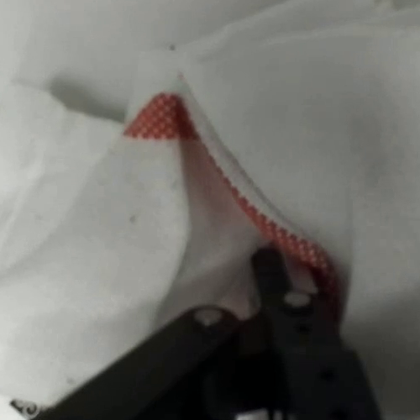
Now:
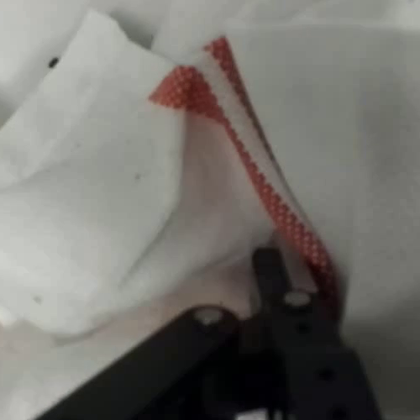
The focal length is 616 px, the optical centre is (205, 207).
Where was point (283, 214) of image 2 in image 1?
moved
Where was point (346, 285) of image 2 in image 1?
moved
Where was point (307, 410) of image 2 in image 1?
on the gripper
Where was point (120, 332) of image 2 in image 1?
out of view
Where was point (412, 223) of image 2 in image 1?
moved
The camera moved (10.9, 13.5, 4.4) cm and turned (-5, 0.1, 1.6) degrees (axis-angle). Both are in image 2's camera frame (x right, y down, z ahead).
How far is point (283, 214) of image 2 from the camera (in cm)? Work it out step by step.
Match in image 1: it moved, so can't triangulate
Depth by eye ≈ 14.8 cm
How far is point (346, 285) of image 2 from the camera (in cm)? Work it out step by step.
Match in image 1: it moved, so can't triangulate
Depth by eye ≈ 13.1 cm
